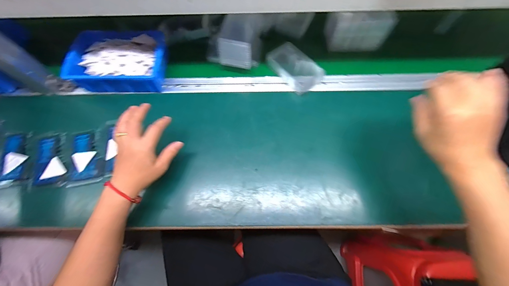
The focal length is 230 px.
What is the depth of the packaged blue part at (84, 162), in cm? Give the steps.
Edge pixels: (84, 132), (84, 185)
True span: about 11.3 cm
Span in pixels = 185 - 132 = 53 px
Distance from the camera = focal length * true span / span in pixels = 230 * 11.3 / 53 = 49.0 cm
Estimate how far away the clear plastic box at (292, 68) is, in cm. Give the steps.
Edge pixels: (274, 48), (314, 86)
True span: about 13.1 cm
Span in pixels = sqrt((314 - 274)^2 + (86 - 48)^2) = 55 px
Distance from the camera = focal length * true span / span in pixels = 230 * 13.1 / 55 = 54.8 cm
